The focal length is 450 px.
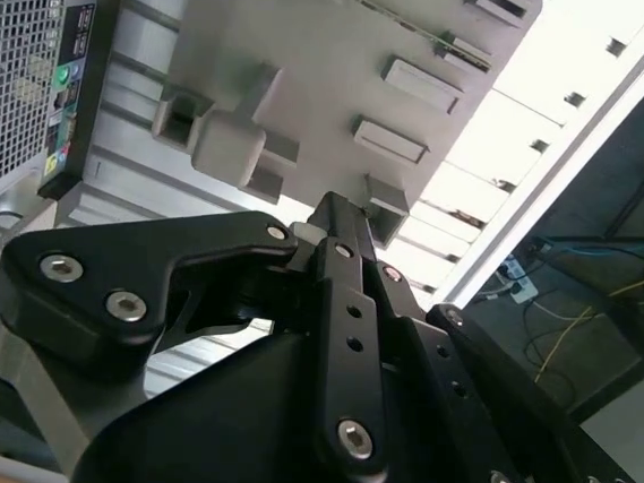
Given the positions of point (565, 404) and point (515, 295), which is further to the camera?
point (565, 404)

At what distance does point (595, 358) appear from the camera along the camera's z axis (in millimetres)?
1576

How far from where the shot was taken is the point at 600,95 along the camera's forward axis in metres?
0.335

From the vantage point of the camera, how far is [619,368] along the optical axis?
1603mm

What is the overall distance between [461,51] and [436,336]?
0.252 meters

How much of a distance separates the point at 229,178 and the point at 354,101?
0.152 metres

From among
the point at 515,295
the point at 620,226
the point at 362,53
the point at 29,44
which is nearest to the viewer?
the point at 29,44

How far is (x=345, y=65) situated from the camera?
0.318m

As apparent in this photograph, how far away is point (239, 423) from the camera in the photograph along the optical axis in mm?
67

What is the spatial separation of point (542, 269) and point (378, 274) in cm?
140.3

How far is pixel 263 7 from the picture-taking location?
300 millimetres

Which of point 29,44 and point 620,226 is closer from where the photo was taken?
point 29,44

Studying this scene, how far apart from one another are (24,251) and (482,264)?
0.395 m

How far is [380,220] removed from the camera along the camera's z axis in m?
0.371

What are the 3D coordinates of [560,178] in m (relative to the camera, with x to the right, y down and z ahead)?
(0.194, -0.052, 0.369)

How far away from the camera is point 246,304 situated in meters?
0.112

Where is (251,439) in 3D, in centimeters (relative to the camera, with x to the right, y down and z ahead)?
(-1.0, 2.9, 6.6)

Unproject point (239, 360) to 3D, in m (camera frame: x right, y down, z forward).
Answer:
(-0.015, 0.021, 0.079)

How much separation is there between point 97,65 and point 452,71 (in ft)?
0.819

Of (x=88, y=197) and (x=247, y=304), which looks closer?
(x=247, y=304)

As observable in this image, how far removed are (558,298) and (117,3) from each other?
148.7cm

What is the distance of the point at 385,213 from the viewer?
14.43 inches

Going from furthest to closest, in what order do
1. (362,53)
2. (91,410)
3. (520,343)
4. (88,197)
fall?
(520,343) → (88,197) → (362,53) → (91,410)
